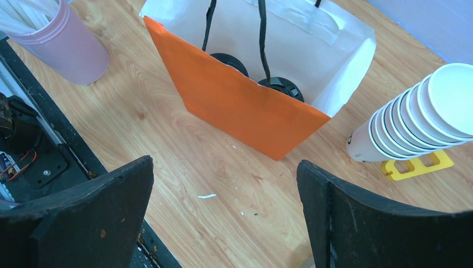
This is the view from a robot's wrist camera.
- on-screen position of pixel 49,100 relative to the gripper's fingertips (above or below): above
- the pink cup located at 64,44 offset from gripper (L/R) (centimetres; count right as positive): -28
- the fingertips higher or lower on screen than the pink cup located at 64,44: lower
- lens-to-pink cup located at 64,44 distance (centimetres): 40
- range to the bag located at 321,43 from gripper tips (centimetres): 22
